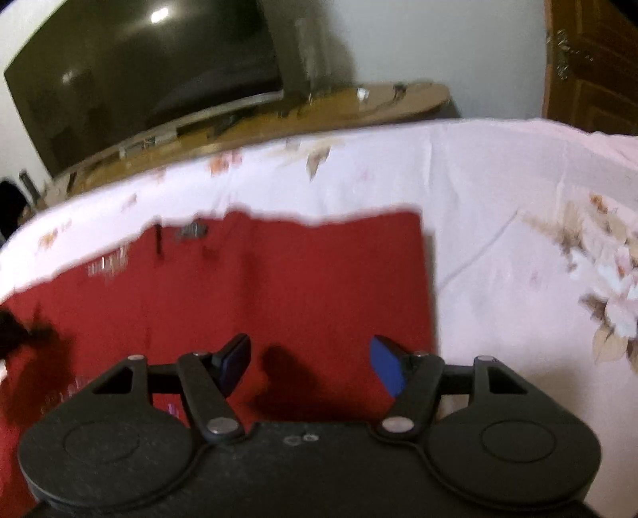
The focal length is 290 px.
Which is nearer to the camera, would you say: the point at (363, 60) or the floral bedsheet at (499, 223)?
Answer: floral bedsheet at (499, 223)
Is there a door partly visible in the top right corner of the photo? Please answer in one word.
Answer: Yes
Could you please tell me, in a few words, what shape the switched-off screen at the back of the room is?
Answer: Flat and rectangular
Roughly how far is the point at (258, 60) from the floral bedsheet at (499, 223) in the actual scene? Give it in inches. Digits only.
Answer: 29.8
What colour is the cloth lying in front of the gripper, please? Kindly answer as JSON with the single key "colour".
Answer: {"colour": "red"}
